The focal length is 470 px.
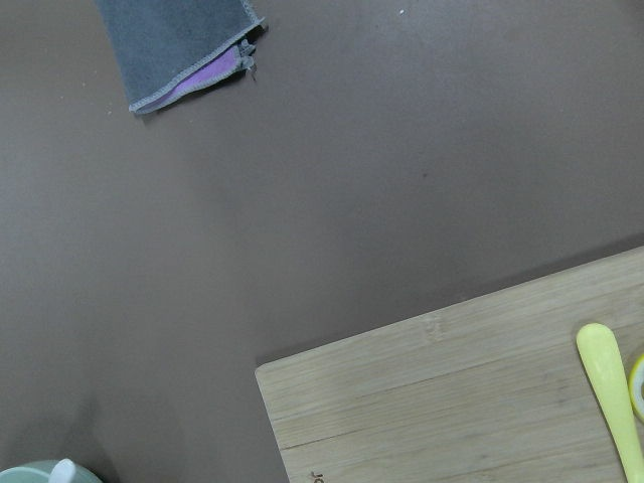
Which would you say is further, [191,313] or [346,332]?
[191,313]

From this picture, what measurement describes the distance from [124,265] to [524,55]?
0.366 meters

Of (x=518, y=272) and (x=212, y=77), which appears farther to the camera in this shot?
(x=212, y=77)

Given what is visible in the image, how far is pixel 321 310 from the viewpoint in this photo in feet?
1.200

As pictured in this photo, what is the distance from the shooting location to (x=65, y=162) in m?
0.439

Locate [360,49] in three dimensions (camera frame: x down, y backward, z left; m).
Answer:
(-0.146, -0.356, -0.029)

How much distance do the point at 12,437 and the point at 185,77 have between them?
0.390m

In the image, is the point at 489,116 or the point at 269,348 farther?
the point at 269,348

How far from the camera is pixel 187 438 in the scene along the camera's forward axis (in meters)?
0.401

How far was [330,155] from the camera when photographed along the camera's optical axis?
14.32 inches

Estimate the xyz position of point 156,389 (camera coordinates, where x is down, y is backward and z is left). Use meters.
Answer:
(0.132, -0.410, 0.147)

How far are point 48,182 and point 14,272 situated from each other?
0.318ft

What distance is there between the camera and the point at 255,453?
0.382 metres

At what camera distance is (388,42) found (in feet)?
1.149

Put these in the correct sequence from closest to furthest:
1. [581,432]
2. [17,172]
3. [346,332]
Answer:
[581,432]
[346,332]
[17,172]

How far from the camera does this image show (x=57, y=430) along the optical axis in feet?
1.450

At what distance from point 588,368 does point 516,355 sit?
4.2 centimetres

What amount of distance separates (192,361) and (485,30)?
0.347 metres

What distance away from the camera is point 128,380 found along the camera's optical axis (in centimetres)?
41.9

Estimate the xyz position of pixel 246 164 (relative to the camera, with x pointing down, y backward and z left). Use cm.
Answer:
(-6.3, -38.5, 6.4)

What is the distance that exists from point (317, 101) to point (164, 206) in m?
0.162

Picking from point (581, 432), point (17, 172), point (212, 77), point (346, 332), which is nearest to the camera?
point (581, 432)

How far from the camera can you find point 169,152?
0.406m
